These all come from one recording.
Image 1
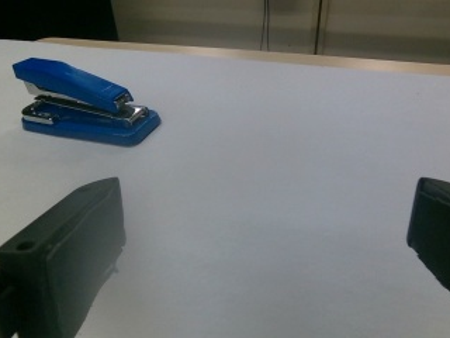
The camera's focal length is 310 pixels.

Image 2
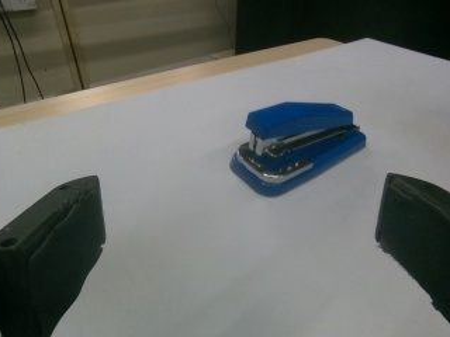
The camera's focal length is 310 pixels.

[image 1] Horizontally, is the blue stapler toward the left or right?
left
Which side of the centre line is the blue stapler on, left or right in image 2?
right
